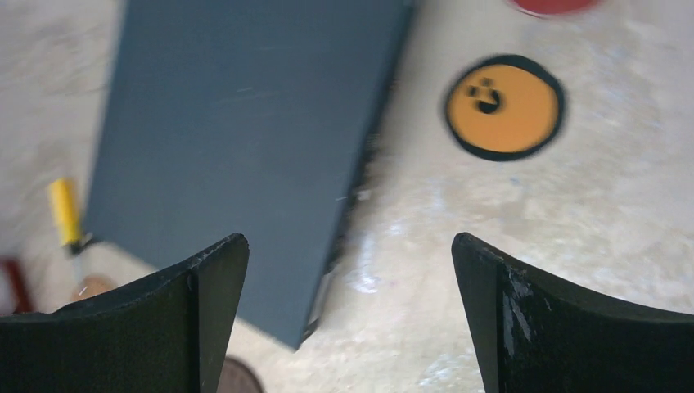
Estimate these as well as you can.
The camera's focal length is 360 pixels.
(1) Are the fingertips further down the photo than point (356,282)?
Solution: no
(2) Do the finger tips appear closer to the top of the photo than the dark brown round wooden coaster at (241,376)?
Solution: yes
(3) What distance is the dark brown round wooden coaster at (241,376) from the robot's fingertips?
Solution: 0.312 m
